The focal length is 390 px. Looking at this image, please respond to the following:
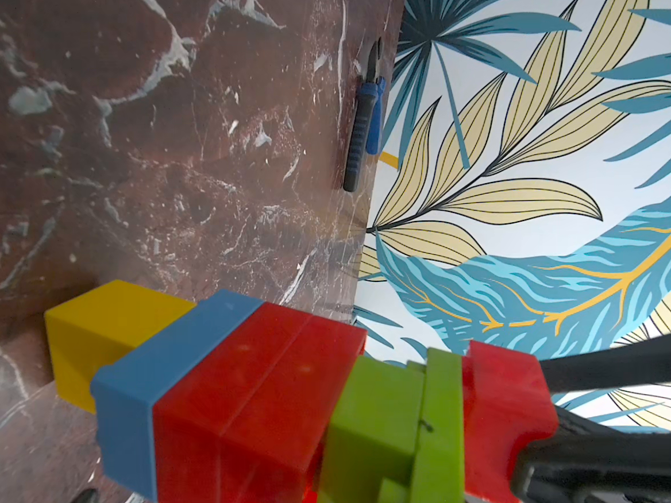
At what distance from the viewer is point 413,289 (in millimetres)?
768

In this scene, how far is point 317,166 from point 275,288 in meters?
0.121

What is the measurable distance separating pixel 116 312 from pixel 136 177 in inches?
2.22

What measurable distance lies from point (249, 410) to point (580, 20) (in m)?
0.730

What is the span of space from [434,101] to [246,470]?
698 mm

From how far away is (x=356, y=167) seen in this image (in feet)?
1.553

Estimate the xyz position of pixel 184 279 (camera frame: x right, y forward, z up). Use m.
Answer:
(-0.080, 0.191, -0.014)

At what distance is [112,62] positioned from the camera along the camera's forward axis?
0.419 ft

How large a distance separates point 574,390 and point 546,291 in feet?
2.071

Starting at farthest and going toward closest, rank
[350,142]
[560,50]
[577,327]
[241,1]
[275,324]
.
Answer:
[577,327] > [560,50] > [350,142] > [241,1] > [275,324]

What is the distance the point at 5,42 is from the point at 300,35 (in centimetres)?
22.0

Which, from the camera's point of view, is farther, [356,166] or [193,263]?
[356,166]

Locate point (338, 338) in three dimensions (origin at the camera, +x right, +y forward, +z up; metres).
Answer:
(0.000, 0.122, -0.026)

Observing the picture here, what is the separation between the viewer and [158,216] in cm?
16.3

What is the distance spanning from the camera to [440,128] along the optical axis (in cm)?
70.4

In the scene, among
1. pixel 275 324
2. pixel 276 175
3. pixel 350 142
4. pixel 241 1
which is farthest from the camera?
pixel 350 142

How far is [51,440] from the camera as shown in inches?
4.81

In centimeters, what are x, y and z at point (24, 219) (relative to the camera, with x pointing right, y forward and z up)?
(-9.4, 10.3, 1.0)

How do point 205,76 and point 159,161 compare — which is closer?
point 159,161

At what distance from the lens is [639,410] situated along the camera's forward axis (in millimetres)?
712

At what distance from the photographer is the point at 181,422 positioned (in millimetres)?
83

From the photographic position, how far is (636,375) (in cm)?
13.2
